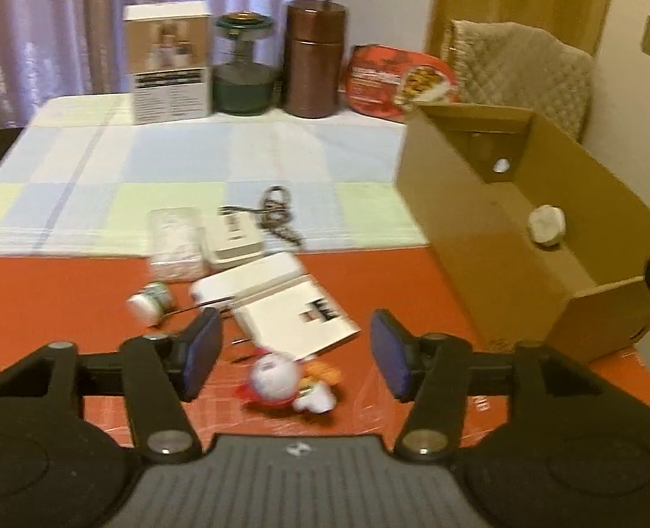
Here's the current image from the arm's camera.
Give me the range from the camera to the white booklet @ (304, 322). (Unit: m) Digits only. 0.407
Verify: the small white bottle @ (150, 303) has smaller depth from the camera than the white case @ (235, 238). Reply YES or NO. YES
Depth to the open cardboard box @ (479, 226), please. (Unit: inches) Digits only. 15.4
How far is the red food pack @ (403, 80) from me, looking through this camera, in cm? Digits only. 70.2
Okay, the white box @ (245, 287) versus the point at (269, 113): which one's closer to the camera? white box @ (245, 287)
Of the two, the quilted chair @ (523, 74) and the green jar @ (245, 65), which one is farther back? quilted chair
